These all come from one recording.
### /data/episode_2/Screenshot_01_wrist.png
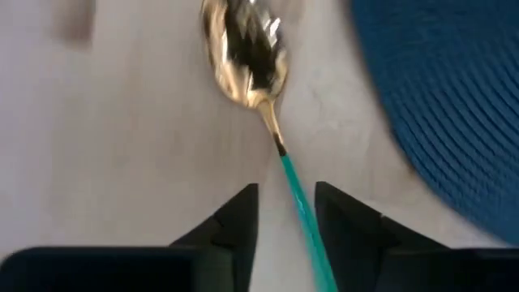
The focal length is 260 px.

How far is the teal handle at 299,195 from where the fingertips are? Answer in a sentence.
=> The distance separating the teal handle at 299,195 from the fingertips is 27 mm.
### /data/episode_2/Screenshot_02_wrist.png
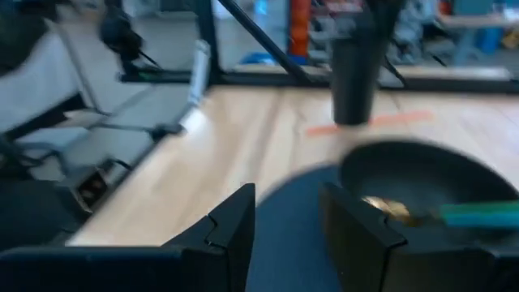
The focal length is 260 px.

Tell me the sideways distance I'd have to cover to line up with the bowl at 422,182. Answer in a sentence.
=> Measured sideways from the fingers, the position of the bowl at 422,182 is 169 mm to the right.
